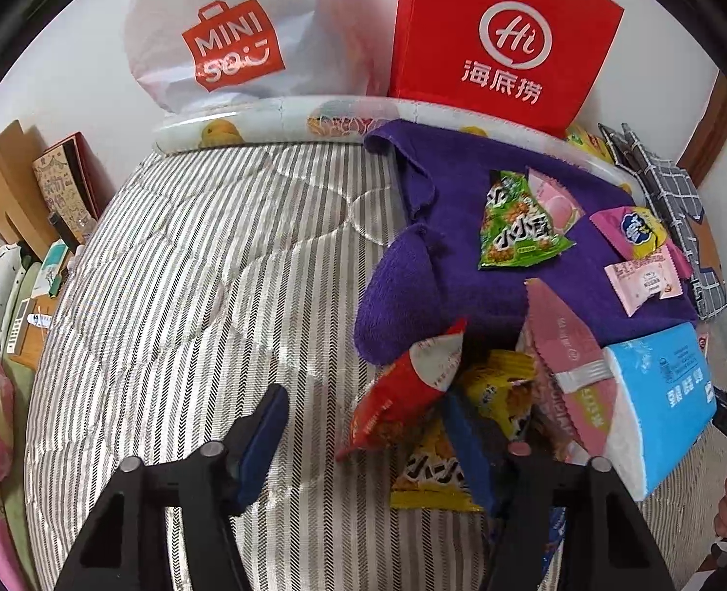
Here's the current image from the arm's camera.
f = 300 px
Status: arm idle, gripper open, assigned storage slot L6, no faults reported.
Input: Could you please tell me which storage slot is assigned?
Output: Slot L6
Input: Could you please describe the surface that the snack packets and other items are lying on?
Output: They are on what looks like a striped, quilted bed or mattress.
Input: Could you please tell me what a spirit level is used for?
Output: It is used to check whether a surface is perfectly horizontal or vertical.
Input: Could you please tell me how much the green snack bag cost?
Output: Can't tell from the photo
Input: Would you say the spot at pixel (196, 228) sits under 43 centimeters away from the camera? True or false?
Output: True.
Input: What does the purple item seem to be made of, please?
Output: Soft fabric
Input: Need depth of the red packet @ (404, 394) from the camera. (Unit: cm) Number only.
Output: 10.6
